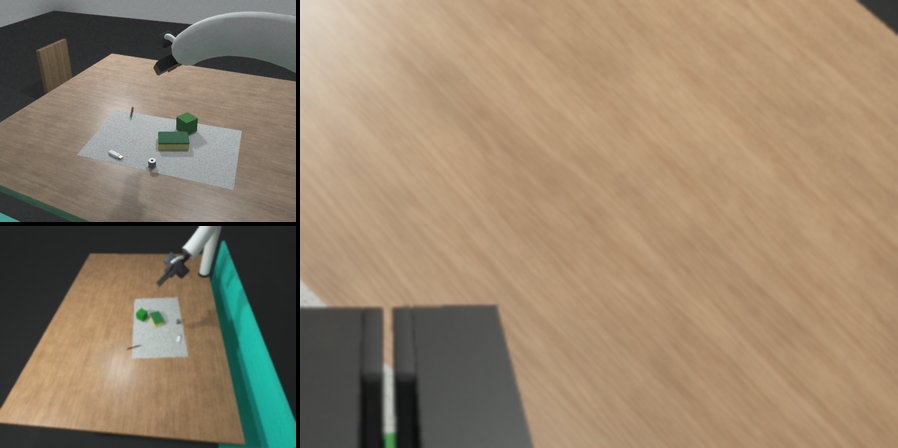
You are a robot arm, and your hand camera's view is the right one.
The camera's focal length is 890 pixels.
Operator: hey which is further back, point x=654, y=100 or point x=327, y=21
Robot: Point x=654, y=100
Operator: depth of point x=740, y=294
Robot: 534 mm
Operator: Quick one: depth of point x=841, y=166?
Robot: 644 mm
